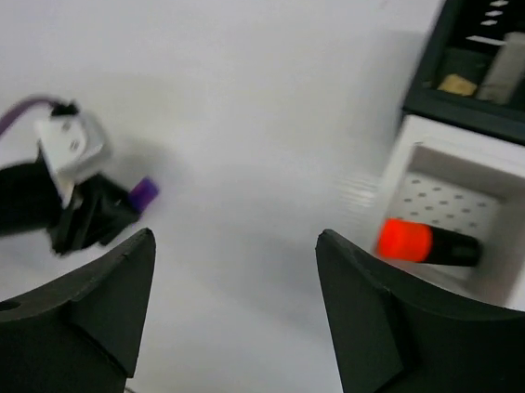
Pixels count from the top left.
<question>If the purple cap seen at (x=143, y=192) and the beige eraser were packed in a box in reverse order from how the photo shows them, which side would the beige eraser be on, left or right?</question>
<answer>Left.</answer>
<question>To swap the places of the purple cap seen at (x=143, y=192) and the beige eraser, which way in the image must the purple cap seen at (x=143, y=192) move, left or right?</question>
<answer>Right.</answer>
